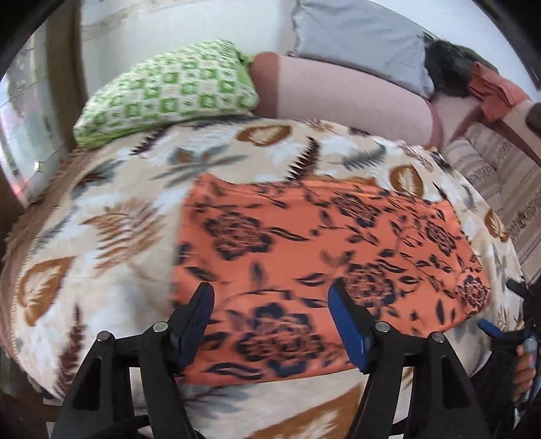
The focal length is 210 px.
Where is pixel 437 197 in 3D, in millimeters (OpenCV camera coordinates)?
(422, -89, 392)

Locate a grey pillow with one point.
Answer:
(358,36)

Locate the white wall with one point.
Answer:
(168, 24)

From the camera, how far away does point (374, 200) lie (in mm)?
309

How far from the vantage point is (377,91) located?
0.526 m

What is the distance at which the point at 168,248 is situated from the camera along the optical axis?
23.1 cm

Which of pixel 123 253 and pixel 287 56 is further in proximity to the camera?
pixel 287 56

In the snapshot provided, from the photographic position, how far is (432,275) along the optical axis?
218mm

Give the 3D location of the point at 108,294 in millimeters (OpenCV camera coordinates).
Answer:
(-177, 69, 170)

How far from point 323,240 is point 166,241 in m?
0.192

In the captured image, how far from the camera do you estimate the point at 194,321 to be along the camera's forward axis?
8.2 centimetres

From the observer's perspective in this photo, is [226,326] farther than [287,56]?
No

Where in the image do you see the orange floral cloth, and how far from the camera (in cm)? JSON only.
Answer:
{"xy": [321, 243], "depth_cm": 23.4}

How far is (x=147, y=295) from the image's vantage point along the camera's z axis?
181 millimetres

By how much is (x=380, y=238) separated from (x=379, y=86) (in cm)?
64.3

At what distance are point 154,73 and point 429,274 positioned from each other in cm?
70.2

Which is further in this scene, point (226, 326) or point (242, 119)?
point (242, 119)

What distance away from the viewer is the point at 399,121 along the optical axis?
1.844 ft

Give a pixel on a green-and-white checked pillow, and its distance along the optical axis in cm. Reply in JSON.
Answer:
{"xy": [168, 91], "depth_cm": 36.8}

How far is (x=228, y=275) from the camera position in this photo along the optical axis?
0.634 ft

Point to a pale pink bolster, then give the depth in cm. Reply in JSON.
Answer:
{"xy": [344, 94], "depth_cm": 52.9}

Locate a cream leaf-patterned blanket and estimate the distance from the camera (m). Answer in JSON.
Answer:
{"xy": [112, 216], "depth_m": 0.255}

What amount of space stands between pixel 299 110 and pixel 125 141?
510 mm
